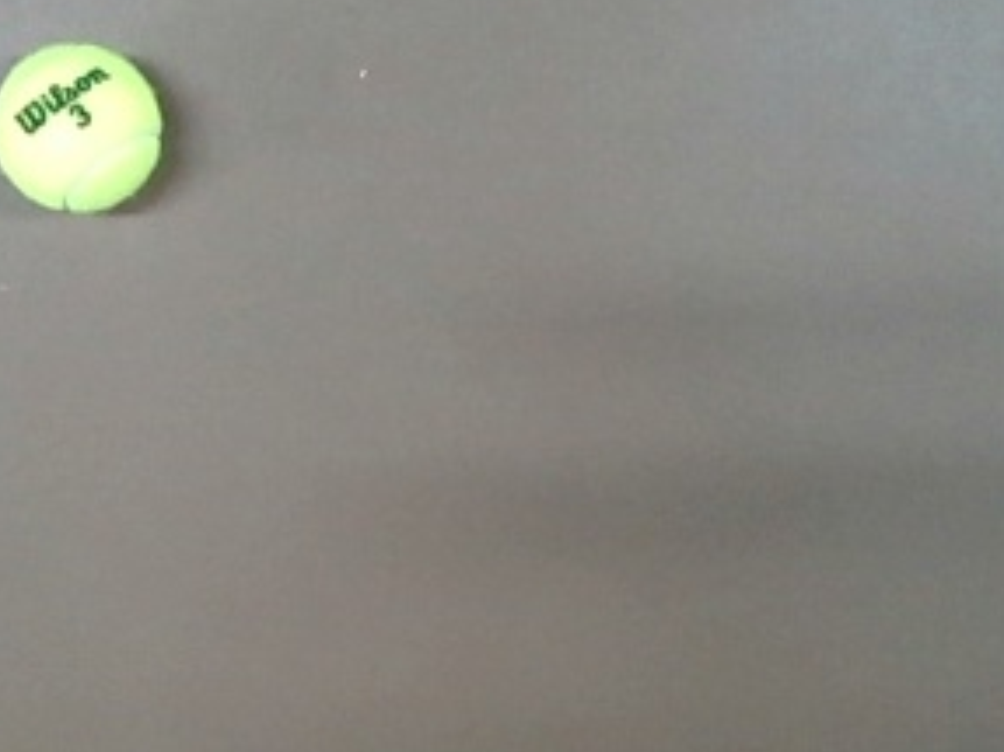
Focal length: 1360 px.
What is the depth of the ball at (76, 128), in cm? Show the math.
Physical size ≈ 6.5 cm
Endpoints: (76, 47), (76, 211)
Apparent size = 211 - 47 = 164 px
Distance from the camera = focal length × physical size / apparent size = 1360 × 6.5 / 164 = 53.9 cm
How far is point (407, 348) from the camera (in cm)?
61.2
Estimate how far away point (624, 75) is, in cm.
59.7
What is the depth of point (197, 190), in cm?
59.9
